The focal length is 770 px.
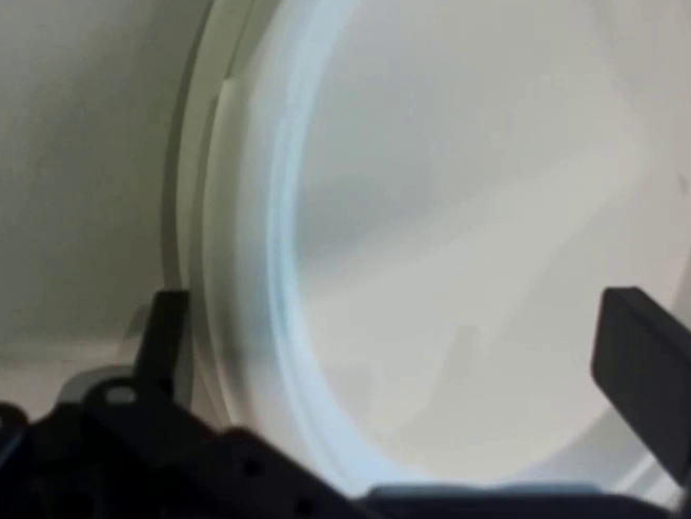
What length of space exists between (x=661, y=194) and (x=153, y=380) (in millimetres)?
207

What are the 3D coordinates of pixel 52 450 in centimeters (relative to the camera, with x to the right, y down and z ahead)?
(-4.2, 2.7, 10.8)

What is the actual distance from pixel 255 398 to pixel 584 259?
5.41 inches

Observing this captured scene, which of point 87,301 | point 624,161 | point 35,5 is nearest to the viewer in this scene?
point 35,5

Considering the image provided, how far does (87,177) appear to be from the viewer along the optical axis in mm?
158

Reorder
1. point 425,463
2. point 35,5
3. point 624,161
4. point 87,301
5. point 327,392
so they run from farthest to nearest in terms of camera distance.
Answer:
1. point 624,161
2. point 425,463
3. point 327,392
4. point 87,301
5. point 35,5

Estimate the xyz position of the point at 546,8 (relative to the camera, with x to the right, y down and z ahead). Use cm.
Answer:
(5.6, -7.1, 22.2)

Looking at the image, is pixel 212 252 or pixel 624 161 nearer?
pixel 212 252

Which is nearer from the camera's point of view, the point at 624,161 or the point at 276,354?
the point at 276,354

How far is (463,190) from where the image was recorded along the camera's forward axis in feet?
0.727

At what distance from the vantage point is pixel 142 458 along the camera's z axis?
9.8 centimetres

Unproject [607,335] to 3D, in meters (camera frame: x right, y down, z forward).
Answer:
(0.052, 0.015, 0.164)

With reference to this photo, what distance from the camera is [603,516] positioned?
0.097 m

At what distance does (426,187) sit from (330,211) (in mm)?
32

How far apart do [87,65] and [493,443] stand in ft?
0.544

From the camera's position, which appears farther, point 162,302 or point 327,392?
point 327,392

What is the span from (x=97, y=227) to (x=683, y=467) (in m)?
0.120

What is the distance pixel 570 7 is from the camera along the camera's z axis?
8.91 inches

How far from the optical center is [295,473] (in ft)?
0.300

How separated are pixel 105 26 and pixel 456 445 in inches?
6.17

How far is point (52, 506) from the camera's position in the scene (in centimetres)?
11.0

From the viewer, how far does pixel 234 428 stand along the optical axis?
9.9cm

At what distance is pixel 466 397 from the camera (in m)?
0.238
